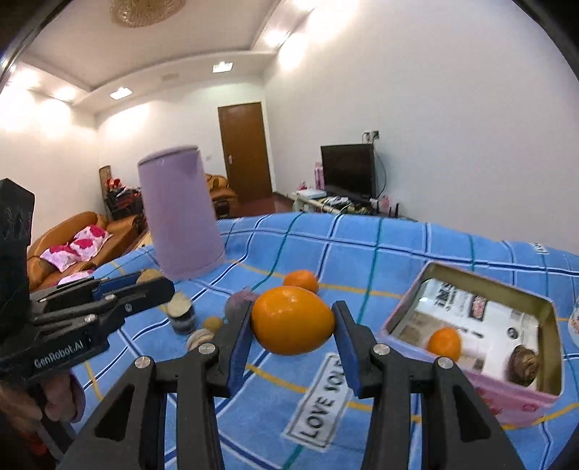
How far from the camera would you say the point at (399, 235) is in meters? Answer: 0.3 m from the camera.
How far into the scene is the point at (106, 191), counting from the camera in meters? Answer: About 2.7 m.
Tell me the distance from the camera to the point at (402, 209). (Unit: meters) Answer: Maybe 1.5 m.
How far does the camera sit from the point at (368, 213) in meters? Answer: Roughly 1.5 m from the viewpoint.
